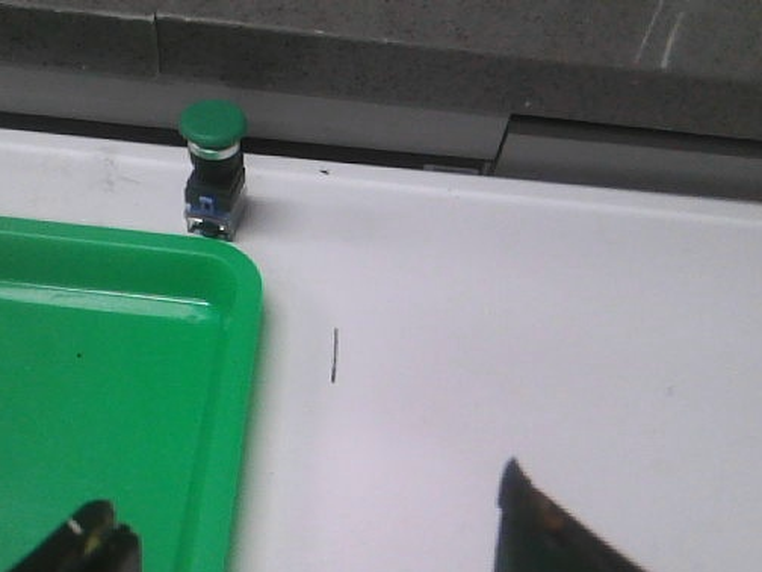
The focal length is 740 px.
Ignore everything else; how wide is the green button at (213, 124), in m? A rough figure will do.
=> 0.04 m
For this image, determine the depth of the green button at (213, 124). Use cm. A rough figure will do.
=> 41 cm
